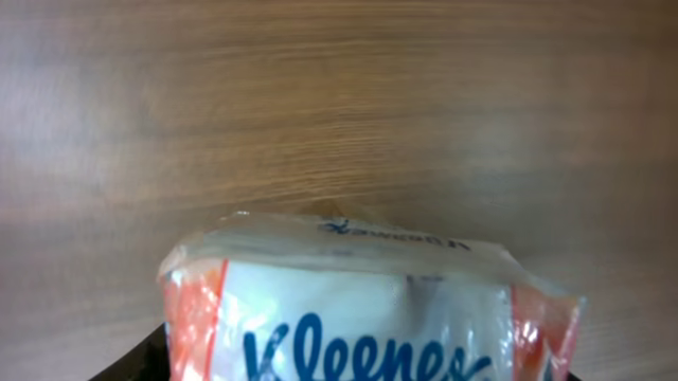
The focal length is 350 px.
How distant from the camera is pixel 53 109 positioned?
22.5 cm

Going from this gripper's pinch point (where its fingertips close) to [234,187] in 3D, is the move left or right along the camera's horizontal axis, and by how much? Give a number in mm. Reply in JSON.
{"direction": "left", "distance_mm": 78}

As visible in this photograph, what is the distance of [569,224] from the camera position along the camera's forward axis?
1.070 ft

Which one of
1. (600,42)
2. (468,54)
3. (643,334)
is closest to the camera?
(468,54)

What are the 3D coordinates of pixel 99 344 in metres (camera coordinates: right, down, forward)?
(-0.179, 0.114, 0.252)

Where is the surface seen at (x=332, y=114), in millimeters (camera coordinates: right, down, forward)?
(-6, -58, 264)

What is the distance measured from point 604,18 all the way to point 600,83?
2.17 inches

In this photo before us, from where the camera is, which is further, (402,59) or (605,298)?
(605,298)

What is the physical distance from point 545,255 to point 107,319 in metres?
0.376

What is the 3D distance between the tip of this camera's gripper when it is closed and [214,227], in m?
0.185

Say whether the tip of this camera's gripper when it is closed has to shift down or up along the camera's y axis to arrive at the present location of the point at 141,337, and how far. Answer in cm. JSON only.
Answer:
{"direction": "down", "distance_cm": 7.7}

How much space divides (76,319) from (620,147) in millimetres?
485

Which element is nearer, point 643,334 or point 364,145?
point 364,145

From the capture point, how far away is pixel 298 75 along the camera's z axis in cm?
25.4

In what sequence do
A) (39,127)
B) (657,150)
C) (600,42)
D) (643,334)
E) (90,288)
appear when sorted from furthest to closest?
(643,334), (657,150), (600,42), (90,288), (39,127)

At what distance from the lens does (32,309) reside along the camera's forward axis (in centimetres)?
24.0

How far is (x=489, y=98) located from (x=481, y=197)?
0.084 m

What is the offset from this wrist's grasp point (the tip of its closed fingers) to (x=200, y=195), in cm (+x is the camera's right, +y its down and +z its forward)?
(-10.1, -3.1, 15.7)

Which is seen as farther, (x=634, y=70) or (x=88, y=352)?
(x=634, y=70)

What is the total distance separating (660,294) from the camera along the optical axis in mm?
366

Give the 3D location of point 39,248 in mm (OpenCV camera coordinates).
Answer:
(-208, 40, 235)

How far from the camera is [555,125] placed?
0.307 metres

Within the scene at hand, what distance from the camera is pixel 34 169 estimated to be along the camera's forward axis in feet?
0.748

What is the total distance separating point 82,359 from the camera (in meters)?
0.251

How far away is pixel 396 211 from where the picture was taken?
287 mm

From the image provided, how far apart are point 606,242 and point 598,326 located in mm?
91

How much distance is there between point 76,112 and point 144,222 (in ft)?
0.281
